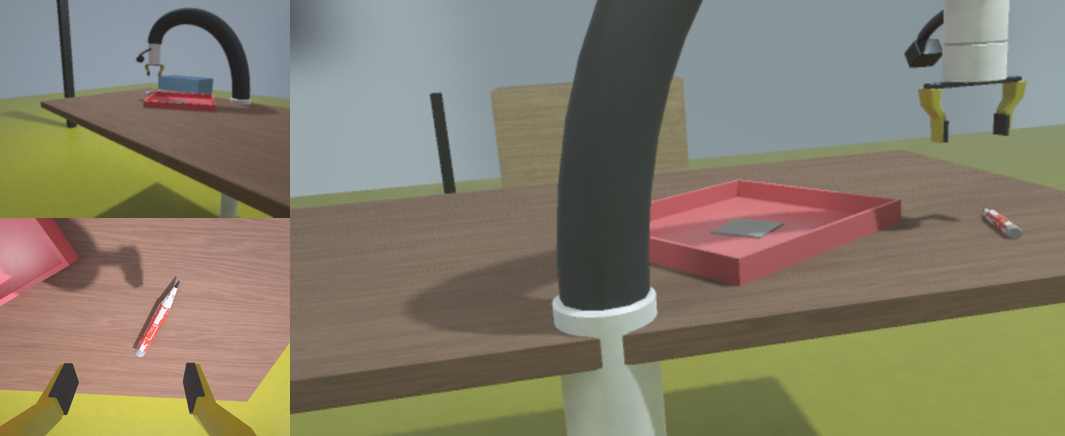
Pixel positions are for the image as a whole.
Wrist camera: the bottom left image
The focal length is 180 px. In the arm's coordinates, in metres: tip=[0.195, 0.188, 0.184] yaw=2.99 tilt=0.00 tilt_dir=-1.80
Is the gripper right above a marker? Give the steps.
Marker: pixel (156, 322)
Where the gripper would land: (135, 303)
Offset right in the picture ≈ 0.024 m
Offset up in the picture ≈ -0.018 m
Picture right, in the arm's axes = (cos(yaw), sin(yaw)) = (cos(2.99), sin(2.99)) = (-0.989, 0.151)
Picture up, in the arm's axes = (-sin(yaw), cos(yaw)) = (-0.151, -0.989)
Move = offset right · picture right + offset up · picture up = 0.024 · (-0.989, 0.151) + (-0.018) · (-0.151, -0.989) = (-0.021, 0.021) m
Goal = tip + move = (0.195, 0.188) + (-0.021, 0.021) = (0.174, 0.209) m
Length of the move = √((-0.021)² + 0.021²) = 0.030 m
Lined up (within 0.02 m)? 0.030 ≥ 0.02, so no
